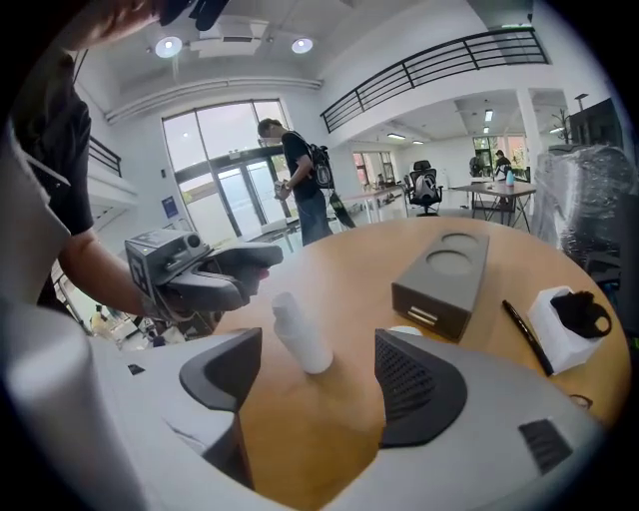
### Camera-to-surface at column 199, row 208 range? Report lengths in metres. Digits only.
4.11

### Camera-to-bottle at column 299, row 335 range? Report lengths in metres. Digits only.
0.21

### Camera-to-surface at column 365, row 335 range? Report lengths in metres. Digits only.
0.29

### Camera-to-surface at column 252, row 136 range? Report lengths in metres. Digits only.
4.56

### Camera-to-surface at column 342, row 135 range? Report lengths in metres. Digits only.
5.28

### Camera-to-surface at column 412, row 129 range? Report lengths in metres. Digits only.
4.97

